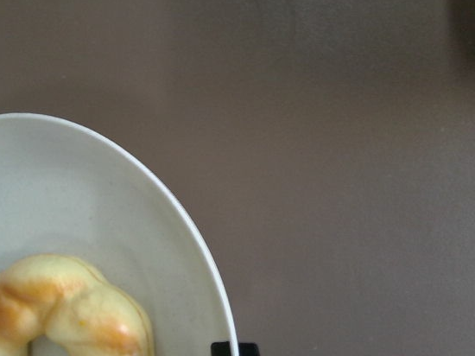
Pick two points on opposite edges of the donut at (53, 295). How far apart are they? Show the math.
Physical size: about 3.4 cm
Edge pixels: (51, 254), (51, 340)
Size in pixels = 340 - 254 = 86 px
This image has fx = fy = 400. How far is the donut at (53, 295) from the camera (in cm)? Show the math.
Distance = focal length * physical size / size in pixels = 400 * 3.4 / 86 = 15.8 cm
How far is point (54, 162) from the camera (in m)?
0.185
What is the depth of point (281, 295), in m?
0.185
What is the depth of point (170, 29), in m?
0.200
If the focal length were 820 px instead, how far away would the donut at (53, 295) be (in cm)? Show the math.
Distance = focal length * physical size / size in pixels = 820 * 3.4 / 86 = 32.4 cm
